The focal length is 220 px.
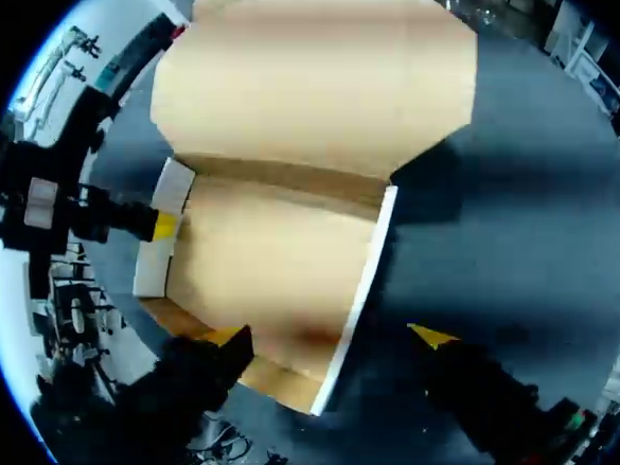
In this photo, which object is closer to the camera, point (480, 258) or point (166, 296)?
point (480, 258)

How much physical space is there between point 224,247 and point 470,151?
8.93 inches

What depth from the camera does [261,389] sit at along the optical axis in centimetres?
11.7

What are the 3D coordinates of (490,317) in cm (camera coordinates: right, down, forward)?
(13.3, 6.2, 11.5)

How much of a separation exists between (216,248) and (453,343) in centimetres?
18.5

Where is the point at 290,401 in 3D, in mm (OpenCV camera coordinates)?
(-14, 107, 110)

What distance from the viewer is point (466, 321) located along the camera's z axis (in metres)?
0.12

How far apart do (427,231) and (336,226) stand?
0.218ft

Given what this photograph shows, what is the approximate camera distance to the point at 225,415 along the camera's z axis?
15.7cm

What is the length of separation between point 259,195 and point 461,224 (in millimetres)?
162

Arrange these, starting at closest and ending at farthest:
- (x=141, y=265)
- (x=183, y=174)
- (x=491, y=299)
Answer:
1. (x=491, y=299)
2. (x=141, y=265)
3. (x=183, y=174)

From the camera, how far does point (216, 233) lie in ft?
0.61

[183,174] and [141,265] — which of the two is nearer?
[141,265]

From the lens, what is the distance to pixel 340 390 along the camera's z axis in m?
0.14

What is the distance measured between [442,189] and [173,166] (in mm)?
237

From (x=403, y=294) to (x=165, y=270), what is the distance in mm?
225

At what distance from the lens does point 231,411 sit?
15.6 centimetres

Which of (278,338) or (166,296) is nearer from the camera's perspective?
(278,338)

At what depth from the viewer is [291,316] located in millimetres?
155

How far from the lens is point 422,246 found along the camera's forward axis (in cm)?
14.2

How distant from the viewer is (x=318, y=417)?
13.5 centimetres

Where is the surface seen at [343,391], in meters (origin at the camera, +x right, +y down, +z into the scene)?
(0.024, 0.120, 0.135)

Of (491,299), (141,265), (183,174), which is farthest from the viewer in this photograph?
(183,174)
